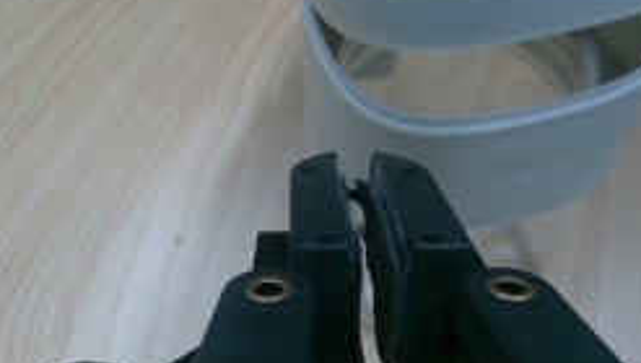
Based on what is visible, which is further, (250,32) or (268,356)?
(250,32)

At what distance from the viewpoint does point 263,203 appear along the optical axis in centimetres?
22.8

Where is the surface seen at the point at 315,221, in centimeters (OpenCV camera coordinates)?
(-0.1, 0.6, 8.9)

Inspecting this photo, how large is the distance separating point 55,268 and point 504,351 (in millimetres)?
197

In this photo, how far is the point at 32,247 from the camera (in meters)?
0.22

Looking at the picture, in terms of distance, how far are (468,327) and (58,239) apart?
19.6 centimetres

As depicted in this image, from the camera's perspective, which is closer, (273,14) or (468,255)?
(468,255)

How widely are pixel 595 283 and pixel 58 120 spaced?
240 millimetres

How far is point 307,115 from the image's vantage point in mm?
258

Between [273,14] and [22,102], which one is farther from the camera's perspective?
[273,14]

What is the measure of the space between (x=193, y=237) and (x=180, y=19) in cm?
14.4

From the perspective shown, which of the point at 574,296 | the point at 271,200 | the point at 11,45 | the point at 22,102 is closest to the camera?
the point at 574,296

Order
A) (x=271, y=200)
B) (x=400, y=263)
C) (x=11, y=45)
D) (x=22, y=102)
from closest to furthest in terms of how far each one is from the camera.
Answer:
1. (x=400, y=263)
2. (x=271, y=200)
3. (x=22, y=102)
4. (x=11, y=45)

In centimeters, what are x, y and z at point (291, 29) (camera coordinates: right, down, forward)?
(-1.5, -7.9, 29.7)

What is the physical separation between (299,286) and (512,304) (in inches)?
1.08

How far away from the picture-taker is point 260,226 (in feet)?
0.72

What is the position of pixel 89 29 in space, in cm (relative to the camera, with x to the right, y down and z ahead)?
(-12.6, -8.2, 30.9)

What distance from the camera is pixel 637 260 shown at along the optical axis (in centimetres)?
20.3

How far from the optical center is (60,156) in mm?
251

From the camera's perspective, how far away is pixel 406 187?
97mm

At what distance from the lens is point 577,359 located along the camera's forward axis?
0.06 meters

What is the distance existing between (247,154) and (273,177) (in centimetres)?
1.8

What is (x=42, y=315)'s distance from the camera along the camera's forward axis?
0.663 ft
